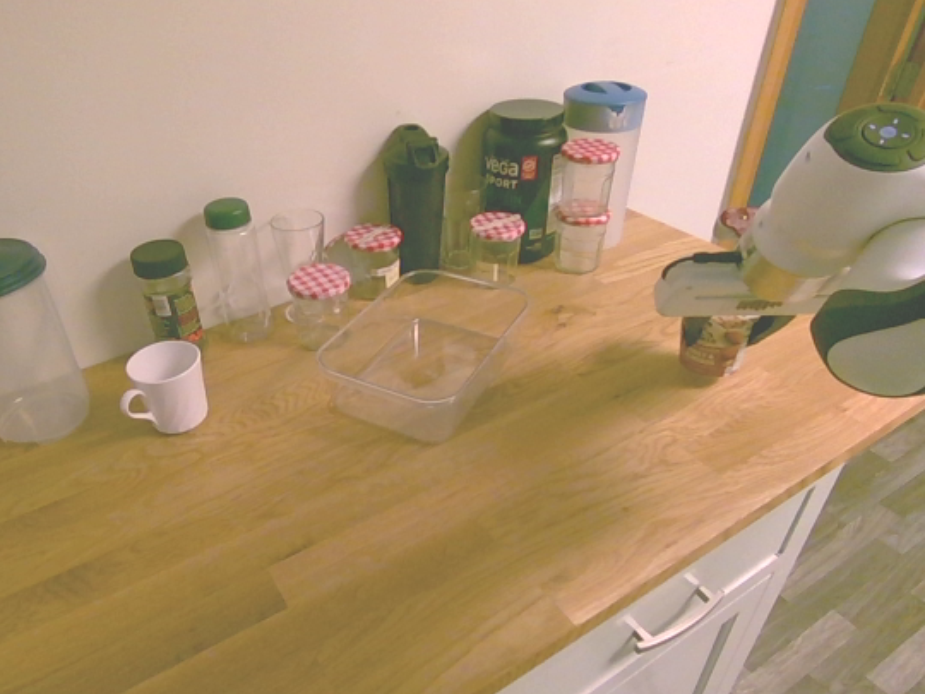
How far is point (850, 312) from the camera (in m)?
0.491
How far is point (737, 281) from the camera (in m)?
0.649
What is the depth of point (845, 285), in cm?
52.1
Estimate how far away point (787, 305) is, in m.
0.685
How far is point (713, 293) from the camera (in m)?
0.674
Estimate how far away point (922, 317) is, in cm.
44.7
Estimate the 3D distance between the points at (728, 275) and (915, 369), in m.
0.204
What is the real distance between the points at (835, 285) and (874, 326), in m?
0.151
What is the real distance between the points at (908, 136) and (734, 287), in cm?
19.6
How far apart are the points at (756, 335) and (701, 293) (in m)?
0.167
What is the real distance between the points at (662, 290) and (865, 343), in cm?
22.7
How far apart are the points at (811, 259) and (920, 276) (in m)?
0.097
